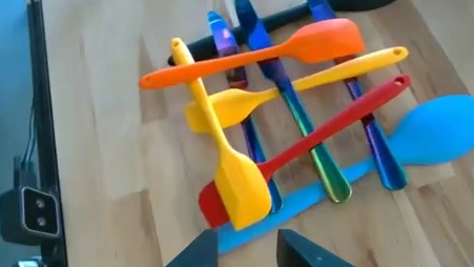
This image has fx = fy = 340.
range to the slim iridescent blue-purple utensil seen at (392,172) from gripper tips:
21.6 centimeters
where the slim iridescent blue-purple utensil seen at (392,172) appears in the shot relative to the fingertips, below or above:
above
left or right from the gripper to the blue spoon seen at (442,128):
right
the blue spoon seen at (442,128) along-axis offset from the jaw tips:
19.1 centimeters
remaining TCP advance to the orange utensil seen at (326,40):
23.6 centimeters
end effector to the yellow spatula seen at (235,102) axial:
22.7 centimeters
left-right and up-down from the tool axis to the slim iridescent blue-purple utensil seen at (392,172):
13.1 centimeters to the right and 3.5 centimeters down
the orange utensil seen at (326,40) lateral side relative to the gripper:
right
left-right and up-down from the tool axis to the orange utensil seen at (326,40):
8.6 centimeters to the right and 6.8 centimeters up
